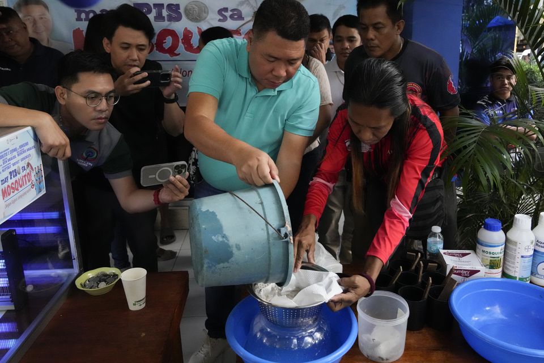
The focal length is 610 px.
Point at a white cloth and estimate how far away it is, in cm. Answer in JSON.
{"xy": [301, 289], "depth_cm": 184.6}
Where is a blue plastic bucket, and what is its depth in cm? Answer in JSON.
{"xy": [242, 238], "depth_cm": 165.8}
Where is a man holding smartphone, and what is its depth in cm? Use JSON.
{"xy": [136, 131], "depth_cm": 321.9}
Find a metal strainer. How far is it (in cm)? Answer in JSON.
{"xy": [289, 312], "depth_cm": 174.8}
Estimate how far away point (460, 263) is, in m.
2.031
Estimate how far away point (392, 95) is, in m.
1.988
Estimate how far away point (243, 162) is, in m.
1.762
